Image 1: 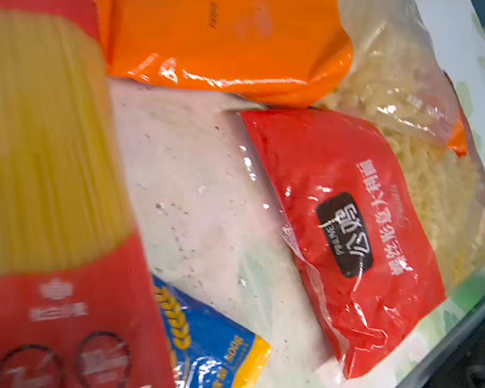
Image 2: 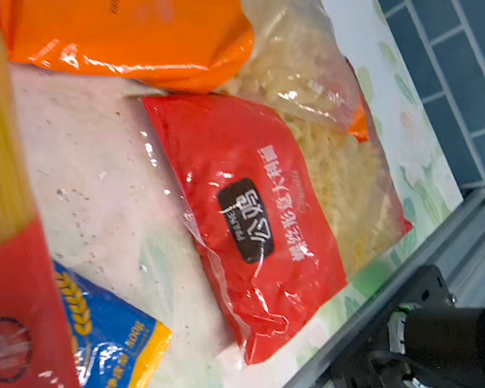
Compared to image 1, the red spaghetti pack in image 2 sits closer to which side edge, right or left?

Left

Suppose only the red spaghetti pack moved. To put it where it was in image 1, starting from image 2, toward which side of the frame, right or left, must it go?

Right

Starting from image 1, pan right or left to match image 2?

Right

